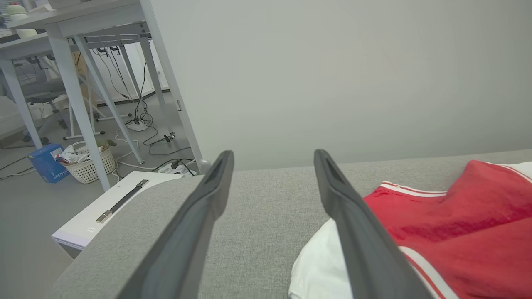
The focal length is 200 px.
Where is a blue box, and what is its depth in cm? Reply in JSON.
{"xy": [52, 170], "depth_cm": 113.9}
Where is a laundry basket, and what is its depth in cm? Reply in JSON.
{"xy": [82, 169], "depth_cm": 106.4}
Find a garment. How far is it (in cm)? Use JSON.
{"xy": [459, 229], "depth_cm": 20.0}
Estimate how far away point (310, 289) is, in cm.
19.4
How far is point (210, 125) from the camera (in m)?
0.613
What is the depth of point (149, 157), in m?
1.296
